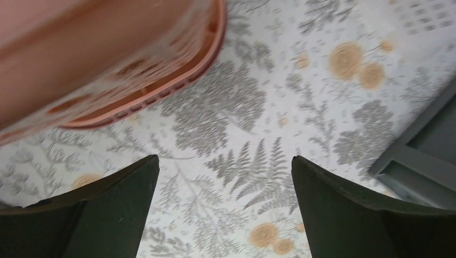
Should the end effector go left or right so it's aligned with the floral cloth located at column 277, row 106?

right

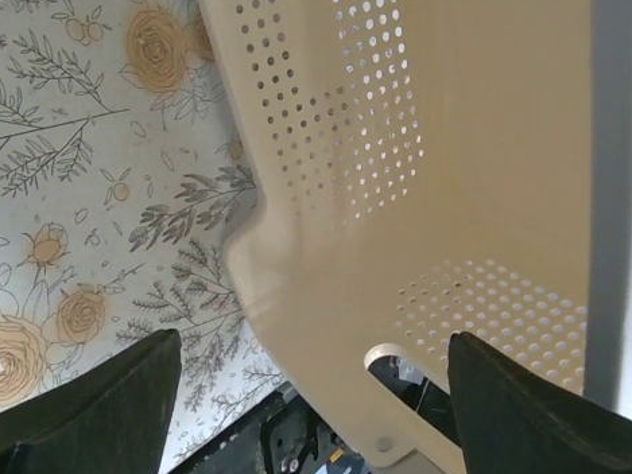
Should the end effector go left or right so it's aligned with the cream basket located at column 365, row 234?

right

